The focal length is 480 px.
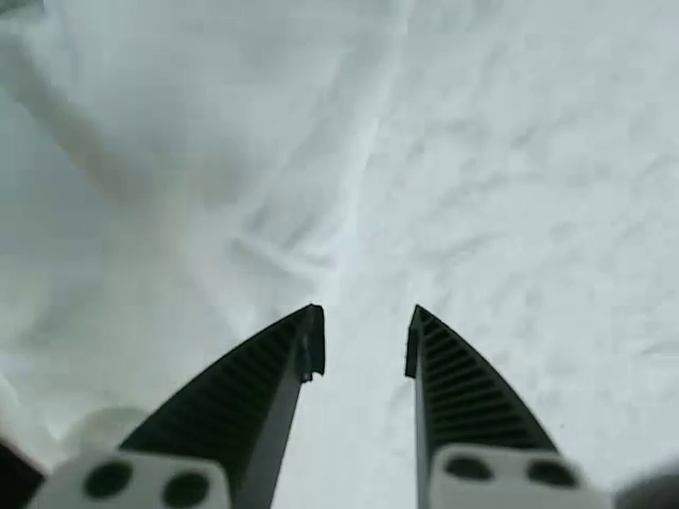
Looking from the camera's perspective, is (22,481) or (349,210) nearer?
(349,210)

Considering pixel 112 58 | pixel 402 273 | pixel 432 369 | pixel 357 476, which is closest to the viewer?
pixel 432 369

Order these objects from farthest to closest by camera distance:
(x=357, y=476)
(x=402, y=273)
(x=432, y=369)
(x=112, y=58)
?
1. (x=357, y=476)
2. (x=402, y=273)
3. (x=112, y=58)
4. (x=432, y=369)

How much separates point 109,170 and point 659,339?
0.237 meters

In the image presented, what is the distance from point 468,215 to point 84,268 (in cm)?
15.9

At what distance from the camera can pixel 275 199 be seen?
18.6 centimetres

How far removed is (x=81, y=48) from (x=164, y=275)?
0.089 m

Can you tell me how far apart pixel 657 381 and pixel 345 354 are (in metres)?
0.142

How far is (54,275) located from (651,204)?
24.2cm

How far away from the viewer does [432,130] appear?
17.4cm

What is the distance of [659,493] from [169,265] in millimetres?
268

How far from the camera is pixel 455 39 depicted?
0.529 feet

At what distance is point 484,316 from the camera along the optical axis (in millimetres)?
205

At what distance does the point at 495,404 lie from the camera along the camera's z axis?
0.304 ft

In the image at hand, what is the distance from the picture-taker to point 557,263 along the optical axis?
19.4 centimetres

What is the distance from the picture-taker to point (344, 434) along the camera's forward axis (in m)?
0.234

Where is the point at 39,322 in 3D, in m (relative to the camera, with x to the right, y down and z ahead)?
(-0.137, 0.030, 0.211)

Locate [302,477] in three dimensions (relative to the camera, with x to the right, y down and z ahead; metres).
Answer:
(-0.024, 0.114, 0.246)

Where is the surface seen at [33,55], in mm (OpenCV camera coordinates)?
(-110, -69, 166)

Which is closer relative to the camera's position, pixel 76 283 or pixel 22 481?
pixel 76 283

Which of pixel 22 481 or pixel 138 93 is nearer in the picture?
pixel 138 93

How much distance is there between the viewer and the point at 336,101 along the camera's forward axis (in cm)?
17.1

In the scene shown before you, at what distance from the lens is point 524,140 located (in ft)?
0.572
